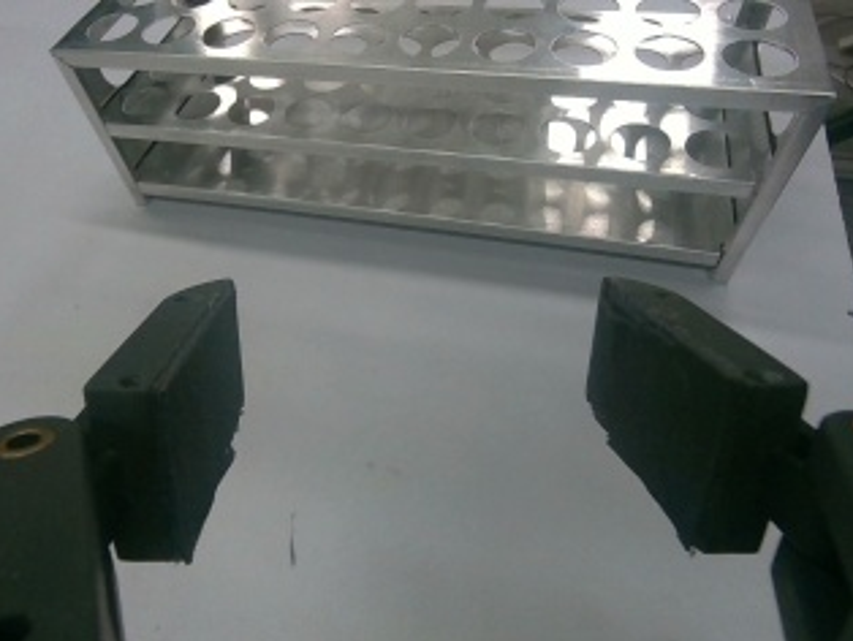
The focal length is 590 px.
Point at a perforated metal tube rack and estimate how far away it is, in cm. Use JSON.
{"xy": [596, 126], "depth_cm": 20.0}
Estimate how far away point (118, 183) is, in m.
0.28
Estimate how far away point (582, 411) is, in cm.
18.8
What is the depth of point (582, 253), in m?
0.23
